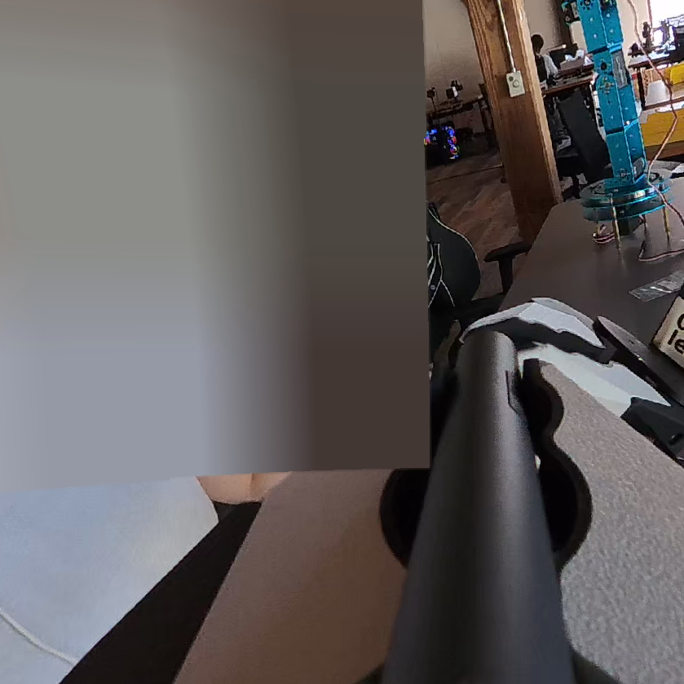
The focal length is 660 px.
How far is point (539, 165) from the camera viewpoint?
4058mm

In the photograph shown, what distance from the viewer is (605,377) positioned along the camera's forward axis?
228mm

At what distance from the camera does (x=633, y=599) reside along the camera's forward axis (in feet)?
0.226

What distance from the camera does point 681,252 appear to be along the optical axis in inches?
29.30

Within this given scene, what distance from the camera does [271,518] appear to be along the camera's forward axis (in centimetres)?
9.4
